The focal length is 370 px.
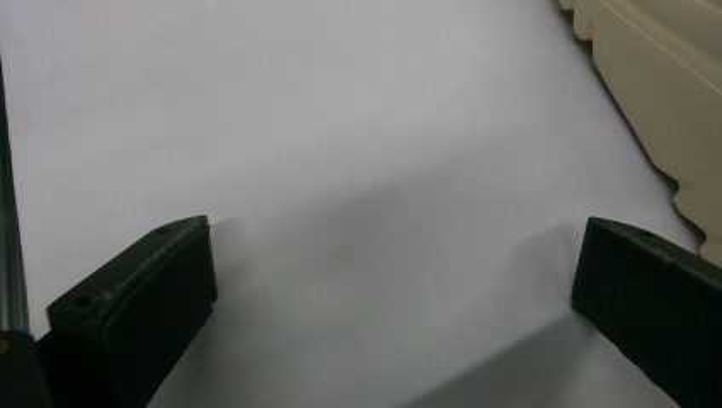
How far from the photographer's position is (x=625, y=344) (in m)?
0.075

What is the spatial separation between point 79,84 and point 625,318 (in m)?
0.192

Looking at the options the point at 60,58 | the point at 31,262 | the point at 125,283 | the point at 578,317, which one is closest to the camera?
the point at 125,283

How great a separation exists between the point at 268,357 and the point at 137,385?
1.75 inches

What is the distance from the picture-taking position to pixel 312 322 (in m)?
0.108

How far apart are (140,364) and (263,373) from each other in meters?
0.044

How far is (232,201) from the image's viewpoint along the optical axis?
4.87 inches

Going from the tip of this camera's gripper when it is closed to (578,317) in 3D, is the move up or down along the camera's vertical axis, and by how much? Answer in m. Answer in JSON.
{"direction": "down", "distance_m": 0.021}

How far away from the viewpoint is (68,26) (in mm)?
158

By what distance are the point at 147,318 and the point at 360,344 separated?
0.191ft

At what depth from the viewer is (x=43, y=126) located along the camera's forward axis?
136 mm

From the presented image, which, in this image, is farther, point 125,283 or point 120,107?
point 120,107

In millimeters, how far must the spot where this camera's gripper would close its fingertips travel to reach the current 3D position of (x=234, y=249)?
49

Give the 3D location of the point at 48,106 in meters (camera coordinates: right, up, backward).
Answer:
(-0.119, 0.038, -0.140)

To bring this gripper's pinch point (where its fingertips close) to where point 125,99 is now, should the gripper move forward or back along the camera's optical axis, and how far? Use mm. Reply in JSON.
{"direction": "forward", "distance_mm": 28}

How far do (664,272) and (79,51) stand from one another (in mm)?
206

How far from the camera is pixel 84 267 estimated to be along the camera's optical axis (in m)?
0.102

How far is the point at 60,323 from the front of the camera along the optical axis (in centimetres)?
5.5

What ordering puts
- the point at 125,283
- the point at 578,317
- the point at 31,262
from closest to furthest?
the point at 125,283
the point at 578,317
the point at 31,262

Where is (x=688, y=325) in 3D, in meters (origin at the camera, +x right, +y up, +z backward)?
(0.056, -0.021, -0.062)

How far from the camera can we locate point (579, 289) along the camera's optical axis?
92 millimetres

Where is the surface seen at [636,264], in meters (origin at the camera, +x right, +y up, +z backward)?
(0.054, -0.012, -0.072)

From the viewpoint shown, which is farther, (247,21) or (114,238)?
(247,21)

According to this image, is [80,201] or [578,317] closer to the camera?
[578,317]

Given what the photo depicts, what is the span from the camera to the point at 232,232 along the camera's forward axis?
118 mm

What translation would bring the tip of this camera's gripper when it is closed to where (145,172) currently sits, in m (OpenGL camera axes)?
(-0.085, 0.019, -0.014)
